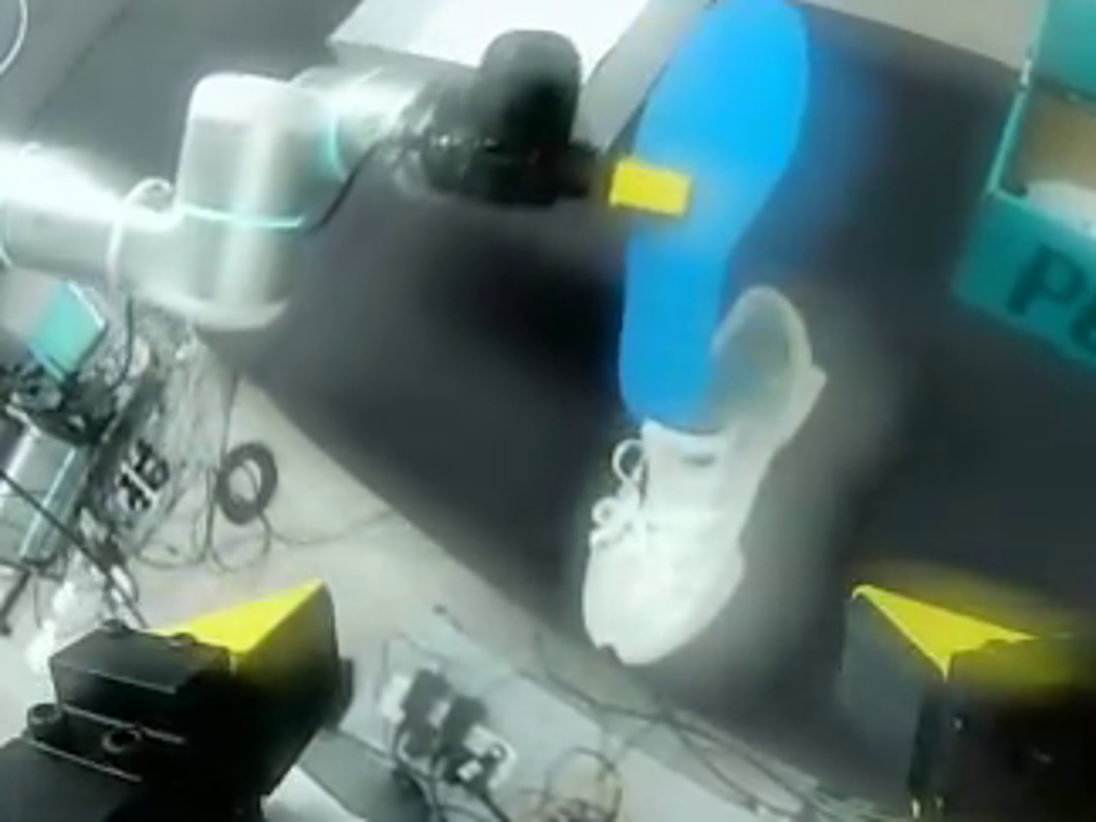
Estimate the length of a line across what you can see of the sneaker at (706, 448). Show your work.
Real span ≈ 28.1 cm
Endpoints: (617, 656), (773, 293)
Span in pixels = √((773 - 617)² + (656 - 293)²) = 395 px
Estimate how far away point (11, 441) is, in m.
1.420
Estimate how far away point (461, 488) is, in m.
0.612
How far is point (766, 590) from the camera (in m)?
0.517
